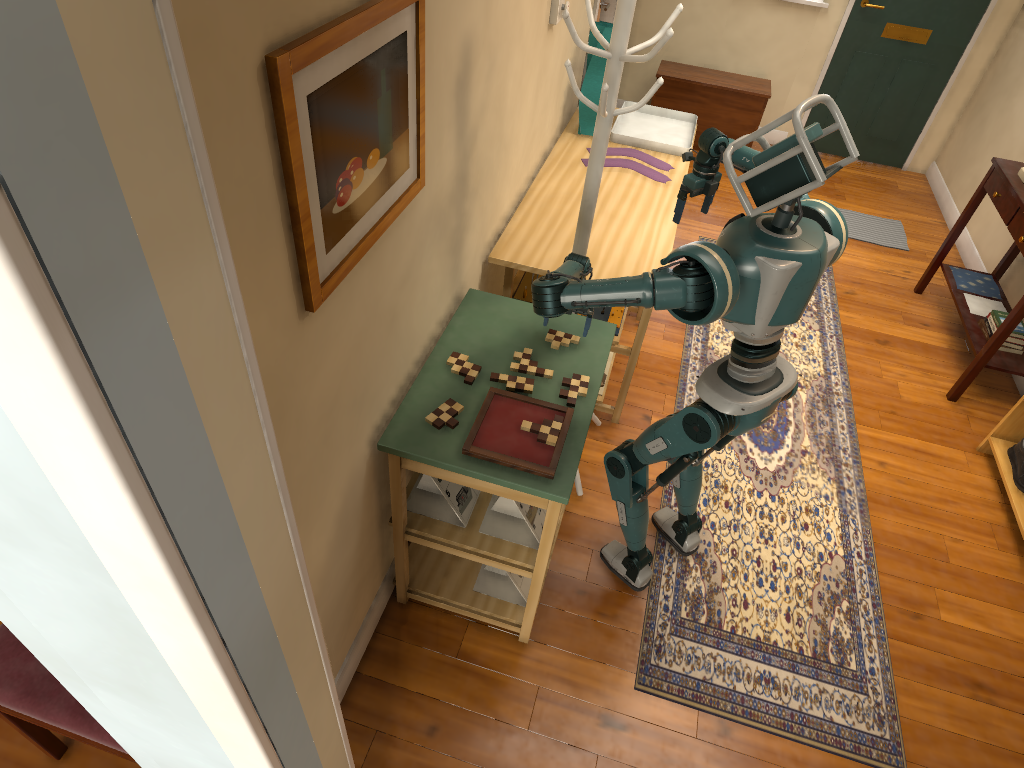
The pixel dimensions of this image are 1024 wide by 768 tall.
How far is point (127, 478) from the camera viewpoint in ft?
1.39

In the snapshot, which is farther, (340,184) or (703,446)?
(703,446)

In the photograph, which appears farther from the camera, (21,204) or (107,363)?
(107,363)

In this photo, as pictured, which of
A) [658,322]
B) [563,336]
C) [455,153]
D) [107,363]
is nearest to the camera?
[107,363]

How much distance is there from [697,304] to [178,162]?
116.2cm

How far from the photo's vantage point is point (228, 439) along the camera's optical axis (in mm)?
530

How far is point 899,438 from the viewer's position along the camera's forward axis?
286.8cm

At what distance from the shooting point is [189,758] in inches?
39.89

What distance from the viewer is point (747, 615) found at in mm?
2177

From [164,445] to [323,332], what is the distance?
2.432ft

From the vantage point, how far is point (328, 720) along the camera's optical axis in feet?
3.35

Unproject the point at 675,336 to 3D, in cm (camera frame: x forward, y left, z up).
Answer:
(325.1, -82.0, 23.8)

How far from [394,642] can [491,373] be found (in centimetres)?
91.7

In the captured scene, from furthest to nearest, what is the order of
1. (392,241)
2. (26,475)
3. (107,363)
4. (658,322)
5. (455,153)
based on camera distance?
(658,322), (455,153), (392,241), (26,475), (107,363)

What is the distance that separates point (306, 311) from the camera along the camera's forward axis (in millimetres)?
1091

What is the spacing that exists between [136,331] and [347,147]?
2.466 feet

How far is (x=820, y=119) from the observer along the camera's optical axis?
4964 millimetres

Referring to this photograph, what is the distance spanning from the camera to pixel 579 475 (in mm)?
2447

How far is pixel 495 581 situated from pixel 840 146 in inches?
183.74

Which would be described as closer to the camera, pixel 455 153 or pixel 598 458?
pixel 455 153

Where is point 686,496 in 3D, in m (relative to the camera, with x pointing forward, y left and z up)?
(2.198, -0.592, -0.382)

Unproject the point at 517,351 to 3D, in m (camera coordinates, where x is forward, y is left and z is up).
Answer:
(1.857, -0.016, 0.093)

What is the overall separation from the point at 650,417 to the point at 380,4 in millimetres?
2105
